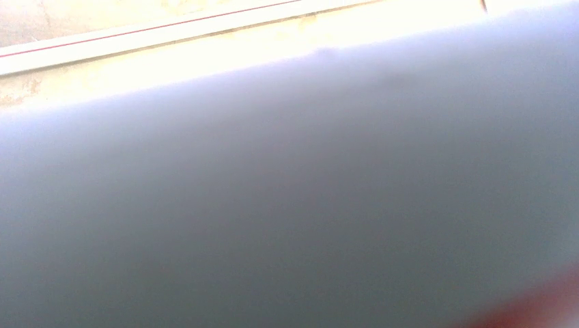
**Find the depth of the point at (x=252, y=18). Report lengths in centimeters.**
Depth: 39.9 cm.

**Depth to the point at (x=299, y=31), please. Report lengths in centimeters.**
About 41.5 cm.

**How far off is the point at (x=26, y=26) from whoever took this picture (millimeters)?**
I'd estimate 335 mm.

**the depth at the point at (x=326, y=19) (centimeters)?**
I'd estimate 42.5 cm.

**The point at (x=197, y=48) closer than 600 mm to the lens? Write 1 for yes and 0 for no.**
1

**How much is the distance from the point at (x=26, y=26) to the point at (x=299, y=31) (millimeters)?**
Just about 327 mm.

